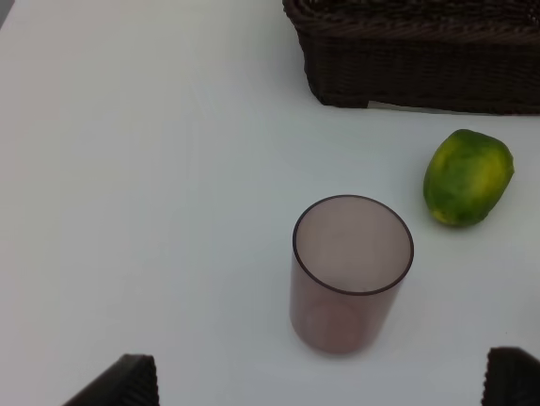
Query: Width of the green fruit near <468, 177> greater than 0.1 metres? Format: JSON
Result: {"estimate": false}
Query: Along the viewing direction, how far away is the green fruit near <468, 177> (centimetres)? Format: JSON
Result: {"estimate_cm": 42.8}
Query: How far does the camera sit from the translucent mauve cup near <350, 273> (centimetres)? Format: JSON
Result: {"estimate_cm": 38.6}
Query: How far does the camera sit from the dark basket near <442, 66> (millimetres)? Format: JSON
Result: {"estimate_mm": 488}
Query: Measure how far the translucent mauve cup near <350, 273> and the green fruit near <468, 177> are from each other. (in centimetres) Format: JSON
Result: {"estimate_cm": 12.1}
